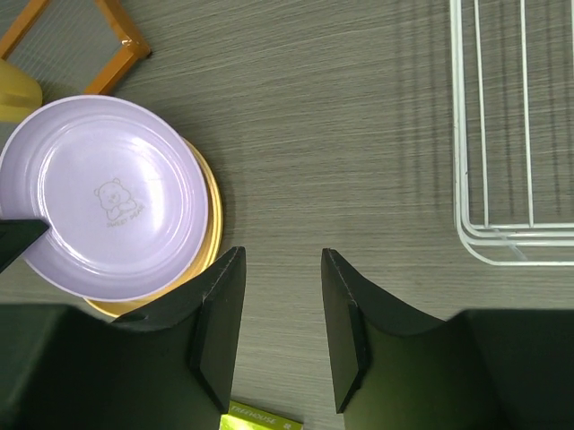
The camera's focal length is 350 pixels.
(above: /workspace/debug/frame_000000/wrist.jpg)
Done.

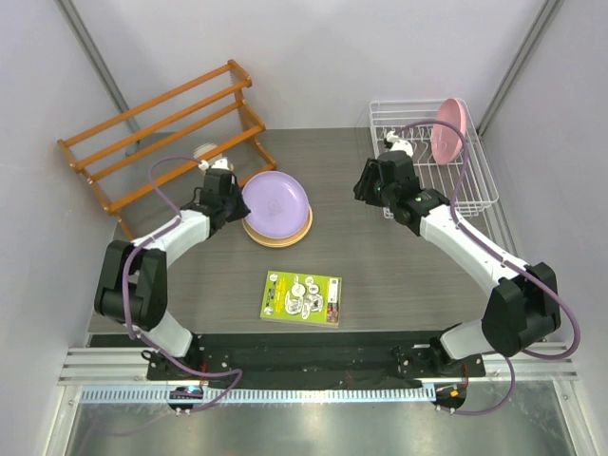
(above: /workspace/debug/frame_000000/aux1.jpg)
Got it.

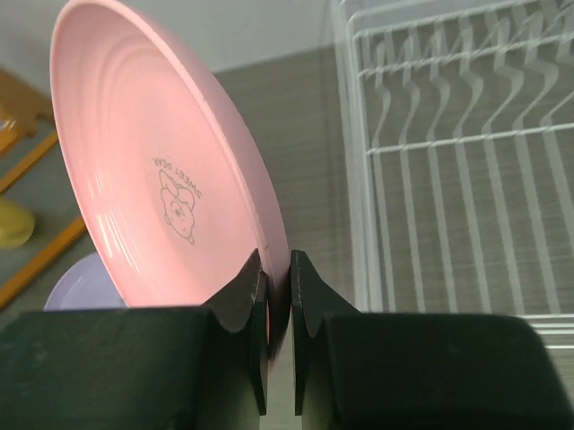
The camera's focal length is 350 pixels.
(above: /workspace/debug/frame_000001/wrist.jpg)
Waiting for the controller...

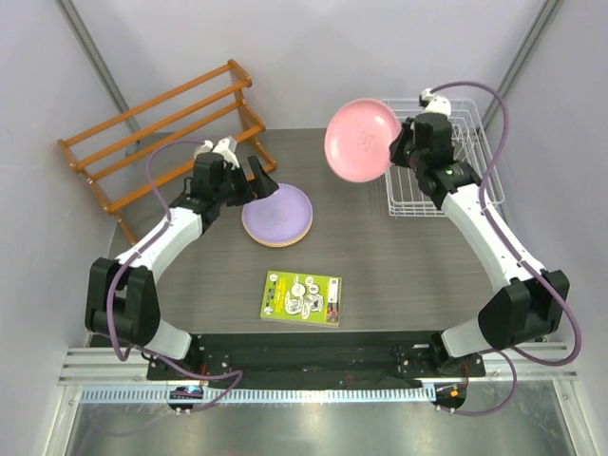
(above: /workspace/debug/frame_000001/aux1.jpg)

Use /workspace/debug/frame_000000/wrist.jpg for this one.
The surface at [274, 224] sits 34.4 cm from the camera.
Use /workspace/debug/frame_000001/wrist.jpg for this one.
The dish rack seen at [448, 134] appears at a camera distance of 40.9 cm.
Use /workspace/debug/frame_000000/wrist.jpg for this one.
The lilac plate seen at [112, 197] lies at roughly 36.1 cm from the camera.
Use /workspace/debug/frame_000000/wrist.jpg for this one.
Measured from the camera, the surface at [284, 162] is 34.3 cm away.
